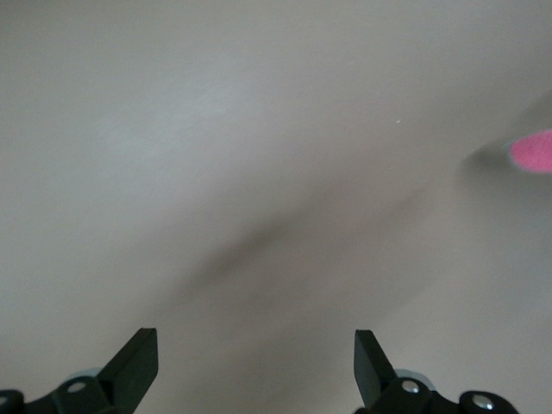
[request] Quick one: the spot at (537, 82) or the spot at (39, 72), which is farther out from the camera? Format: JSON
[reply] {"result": "spot at (537, 82)"}
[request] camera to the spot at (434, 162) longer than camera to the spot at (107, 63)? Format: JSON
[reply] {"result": true}
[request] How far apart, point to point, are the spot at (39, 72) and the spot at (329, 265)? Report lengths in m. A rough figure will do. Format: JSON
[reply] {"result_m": 0.37}
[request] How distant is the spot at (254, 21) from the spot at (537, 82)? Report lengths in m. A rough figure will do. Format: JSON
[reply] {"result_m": 0.37}
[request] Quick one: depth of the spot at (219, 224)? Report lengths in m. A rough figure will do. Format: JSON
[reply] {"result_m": 0.38}
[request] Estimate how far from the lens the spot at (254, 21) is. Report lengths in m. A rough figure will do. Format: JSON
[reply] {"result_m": 0.35}
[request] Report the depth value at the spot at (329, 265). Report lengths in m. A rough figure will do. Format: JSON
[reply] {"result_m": 0.41}
